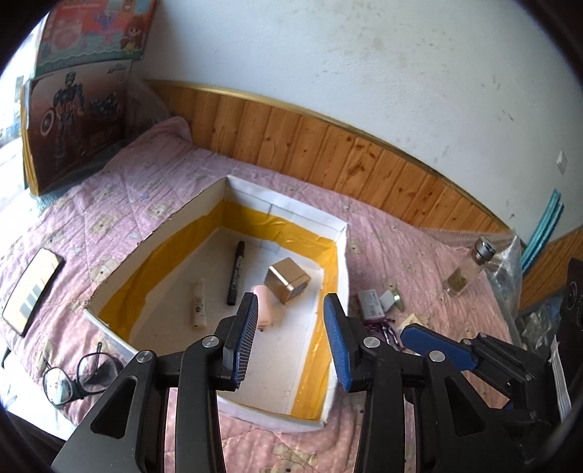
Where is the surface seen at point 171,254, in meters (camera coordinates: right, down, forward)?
(-0.158, 0.018, 0.274)

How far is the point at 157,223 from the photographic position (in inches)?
15.28

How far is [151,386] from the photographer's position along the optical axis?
0.169 ft

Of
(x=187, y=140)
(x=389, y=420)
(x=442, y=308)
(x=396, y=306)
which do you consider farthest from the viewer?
(x=187, y=140)

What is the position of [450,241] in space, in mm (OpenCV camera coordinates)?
(654, 3, 739)

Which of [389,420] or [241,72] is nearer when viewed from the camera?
[389,420]

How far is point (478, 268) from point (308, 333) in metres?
0.510

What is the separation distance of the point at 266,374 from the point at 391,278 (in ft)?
1.203

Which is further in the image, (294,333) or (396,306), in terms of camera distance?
(396,306)

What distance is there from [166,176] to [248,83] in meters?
0.381

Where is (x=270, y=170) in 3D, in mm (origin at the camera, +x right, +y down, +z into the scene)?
(-61, -235, 720)

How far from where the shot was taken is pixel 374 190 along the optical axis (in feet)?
2.320

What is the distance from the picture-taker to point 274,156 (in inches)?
27.63

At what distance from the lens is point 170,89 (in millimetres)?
584

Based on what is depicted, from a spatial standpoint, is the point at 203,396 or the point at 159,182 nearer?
the point at 203,396

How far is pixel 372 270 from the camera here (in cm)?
48.5

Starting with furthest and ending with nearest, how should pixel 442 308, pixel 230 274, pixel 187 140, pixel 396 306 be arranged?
pixel 187 140, pixel 442 308, pixel 396 306, pixel 230 274

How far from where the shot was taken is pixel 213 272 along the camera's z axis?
1.153 feet

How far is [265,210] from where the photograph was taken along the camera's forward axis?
1.250 ft

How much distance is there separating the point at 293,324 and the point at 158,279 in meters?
0.206

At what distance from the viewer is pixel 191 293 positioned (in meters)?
0.310

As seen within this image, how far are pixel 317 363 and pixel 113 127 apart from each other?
0.917 m
